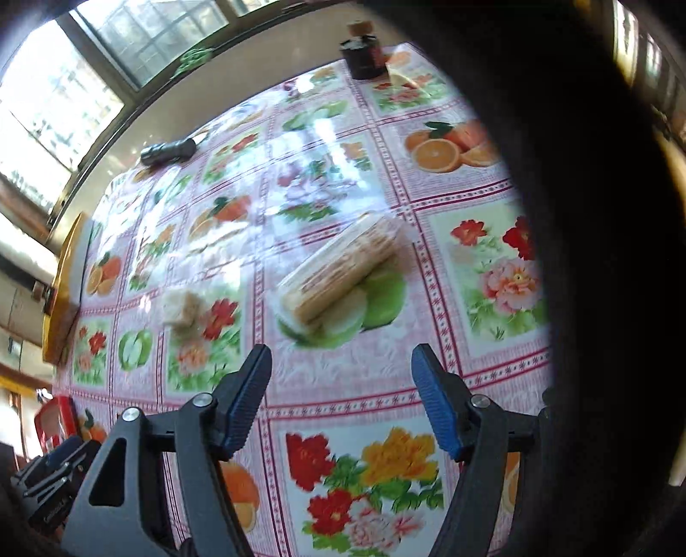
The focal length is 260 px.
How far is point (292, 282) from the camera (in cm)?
16.6
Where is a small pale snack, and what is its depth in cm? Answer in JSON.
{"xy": [182, 306], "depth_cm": 19.2}
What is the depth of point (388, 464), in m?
0.119
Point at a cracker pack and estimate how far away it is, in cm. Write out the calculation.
Pixel: (343, 268)
Opposite edges: (322, 247), (355, 285)
Size in the image = sqrt((355 - 322)^2 + (285 - 247)^2) = 50 px
True size: about 3.3 cm
Depth = focal length * true size / size in the image = 260 * 3.3 / 50 = 17.2 cm
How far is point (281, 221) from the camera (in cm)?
21.4
